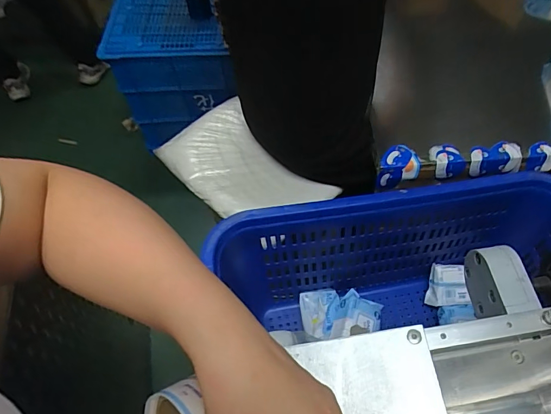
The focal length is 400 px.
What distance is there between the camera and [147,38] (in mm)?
1356

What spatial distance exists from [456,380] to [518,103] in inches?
46.02

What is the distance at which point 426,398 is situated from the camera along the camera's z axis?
31.1 centimetres

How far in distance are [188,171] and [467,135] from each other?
38.12 inches

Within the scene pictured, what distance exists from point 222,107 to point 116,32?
0.555 m

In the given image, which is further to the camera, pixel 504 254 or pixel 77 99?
pixel 77 99

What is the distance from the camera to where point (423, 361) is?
326mm

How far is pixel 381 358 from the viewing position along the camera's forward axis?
33.1 centimetres

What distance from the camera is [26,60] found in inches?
72.99

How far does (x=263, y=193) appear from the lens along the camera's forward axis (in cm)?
94.7

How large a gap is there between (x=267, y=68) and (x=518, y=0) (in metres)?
0.861

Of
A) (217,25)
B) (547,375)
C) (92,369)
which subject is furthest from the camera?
(217,25)

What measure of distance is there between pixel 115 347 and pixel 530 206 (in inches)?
42.41

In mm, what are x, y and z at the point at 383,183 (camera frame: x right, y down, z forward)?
(222, -47, 776)

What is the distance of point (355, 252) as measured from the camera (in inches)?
32.46

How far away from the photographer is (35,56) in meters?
1.845

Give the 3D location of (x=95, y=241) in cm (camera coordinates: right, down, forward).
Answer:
(-11.6, 2.3, 28.5)

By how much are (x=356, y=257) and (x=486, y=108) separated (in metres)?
0.819

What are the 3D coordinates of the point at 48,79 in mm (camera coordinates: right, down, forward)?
(-953, -548, 1889)

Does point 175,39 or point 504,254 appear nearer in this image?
point 504,254

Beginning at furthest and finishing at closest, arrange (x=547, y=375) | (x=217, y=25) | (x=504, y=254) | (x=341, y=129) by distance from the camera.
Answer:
(x=341, y=129)
(x=217, y=25)
(x=504, y=254)
(x=547, y=375)

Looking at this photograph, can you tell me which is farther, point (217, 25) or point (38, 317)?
point (217, 25)

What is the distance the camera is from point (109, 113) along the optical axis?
1940 millimetres
